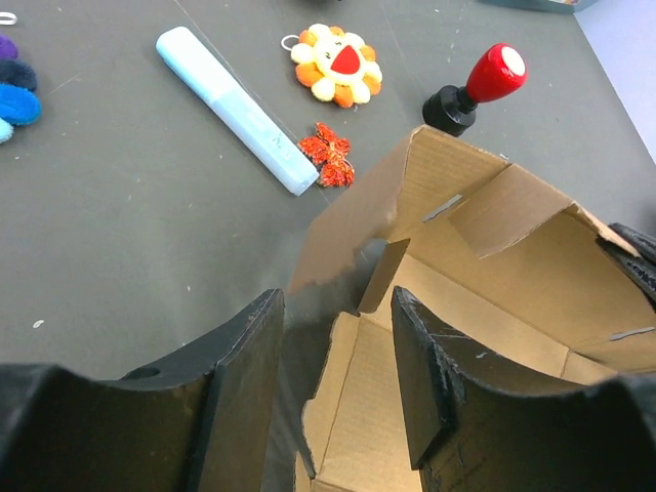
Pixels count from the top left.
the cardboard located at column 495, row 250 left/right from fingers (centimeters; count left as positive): -6
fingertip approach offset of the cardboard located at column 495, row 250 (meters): 0.02
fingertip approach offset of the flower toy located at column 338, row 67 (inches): 8
